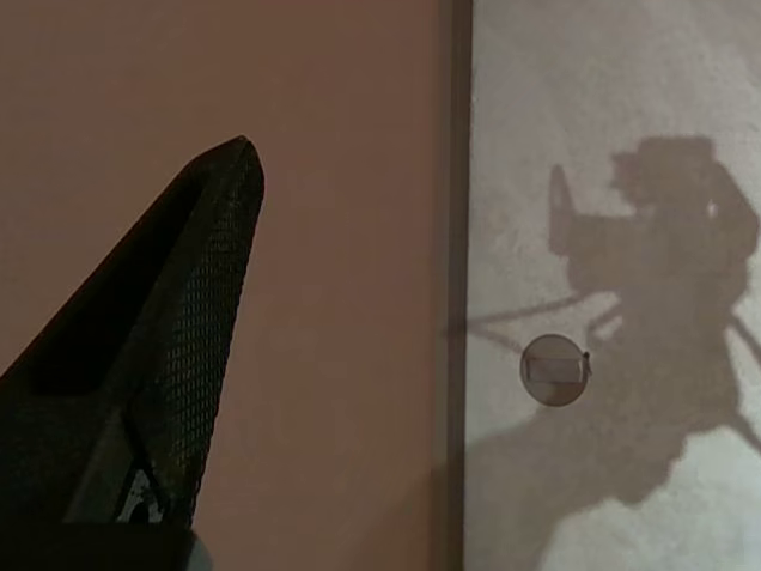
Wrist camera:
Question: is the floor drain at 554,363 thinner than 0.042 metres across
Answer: no

